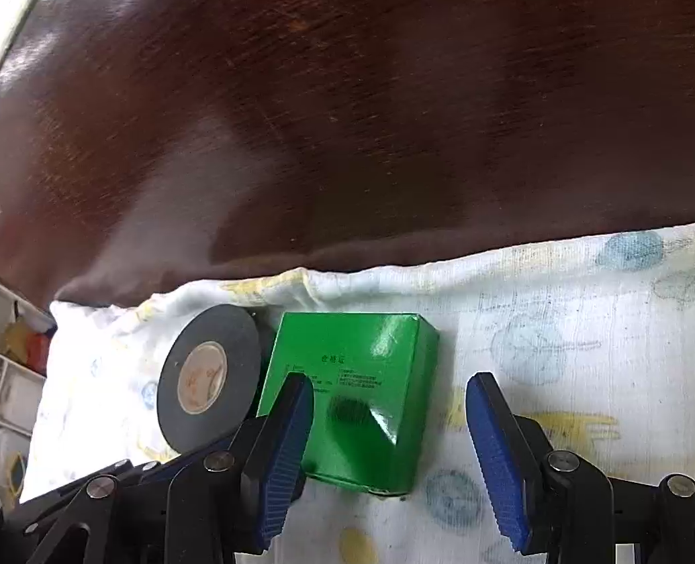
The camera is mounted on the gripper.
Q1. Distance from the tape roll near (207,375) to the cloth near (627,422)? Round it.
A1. Approx. 17 centimetres

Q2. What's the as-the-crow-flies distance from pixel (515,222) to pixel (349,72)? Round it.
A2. Approx. 7 centimetres

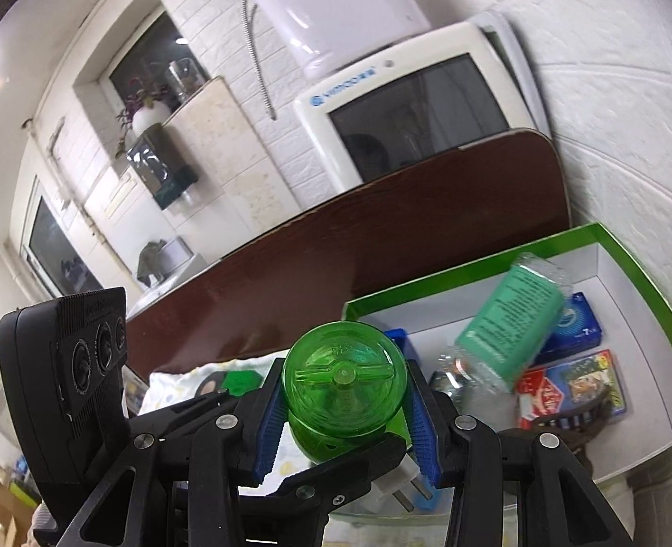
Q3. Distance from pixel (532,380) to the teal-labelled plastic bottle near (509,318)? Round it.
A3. Approx. 6 centimetres

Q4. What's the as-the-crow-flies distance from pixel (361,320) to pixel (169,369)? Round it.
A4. Approx. 43 centimetres

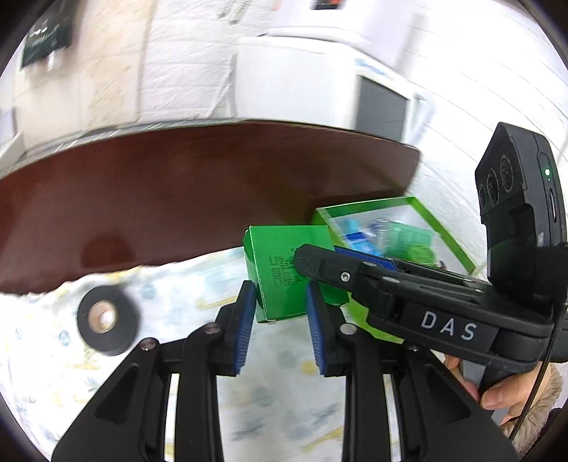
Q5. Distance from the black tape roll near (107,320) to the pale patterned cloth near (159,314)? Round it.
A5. Approx. 6 centimetres

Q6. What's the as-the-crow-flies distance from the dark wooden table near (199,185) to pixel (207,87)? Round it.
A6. Approx. 56 centimetres

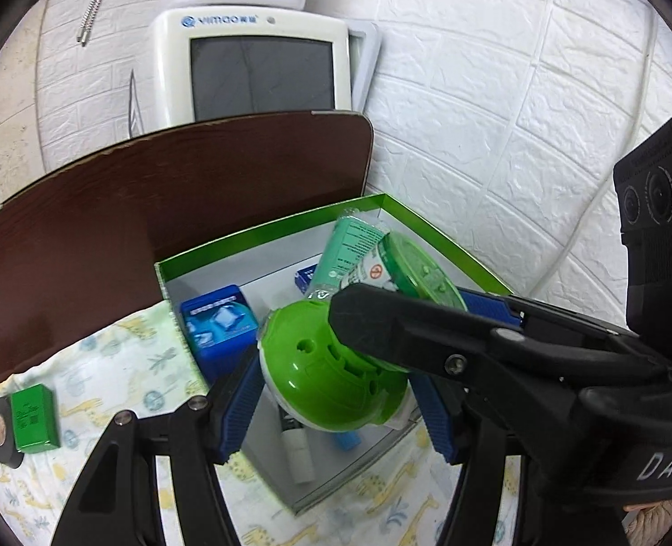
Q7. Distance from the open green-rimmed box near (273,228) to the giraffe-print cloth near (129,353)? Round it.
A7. Approx. 19 centimetres

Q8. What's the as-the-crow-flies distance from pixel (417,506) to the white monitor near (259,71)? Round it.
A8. Approx. 40 centimetres

